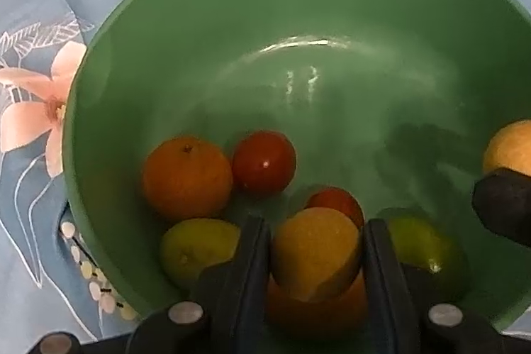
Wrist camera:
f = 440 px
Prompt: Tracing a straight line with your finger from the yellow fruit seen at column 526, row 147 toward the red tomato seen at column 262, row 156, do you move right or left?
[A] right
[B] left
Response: B

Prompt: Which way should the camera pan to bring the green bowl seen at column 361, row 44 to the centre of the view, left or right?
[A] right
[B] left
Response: A

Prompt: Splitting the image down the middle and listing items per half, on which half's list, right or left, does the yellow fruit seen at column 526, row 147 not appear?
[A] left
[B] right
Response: A

